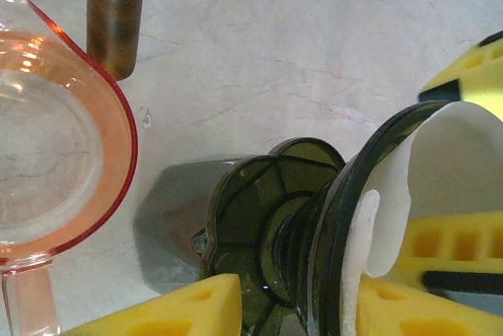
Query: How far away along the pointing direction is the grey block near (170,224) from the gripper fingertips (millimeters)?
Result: 126 millimeters.
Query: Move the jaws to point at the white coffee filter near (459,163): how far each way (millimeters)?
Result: Right 57 millimeters, then up 7 millimeters.
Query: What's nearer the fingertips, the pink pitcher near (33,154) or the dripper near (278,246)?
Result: The dripper.
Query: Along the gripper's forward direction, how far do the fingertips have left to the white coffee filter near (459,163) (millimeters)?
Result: 51 millimeters.
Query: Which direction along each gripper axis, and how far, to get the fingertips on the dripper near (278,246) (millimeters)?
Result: Left 6 millimeters, then down 32 millimeters, then forward 55 millimeters.
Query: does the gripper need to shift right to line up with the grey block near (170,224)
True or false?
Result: False.
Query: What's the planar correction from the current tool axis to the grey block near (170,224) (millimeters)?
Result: Left 73 millimeters, then down 76 millimeters.
